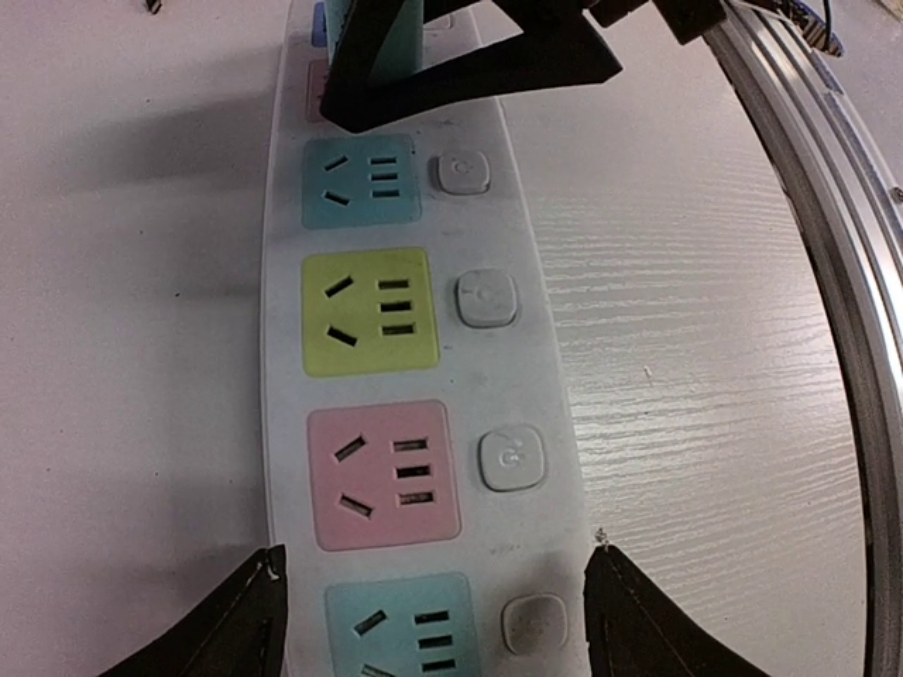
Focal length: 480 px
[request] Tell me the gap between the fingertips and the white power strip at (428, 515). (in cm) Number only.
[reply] 1.6
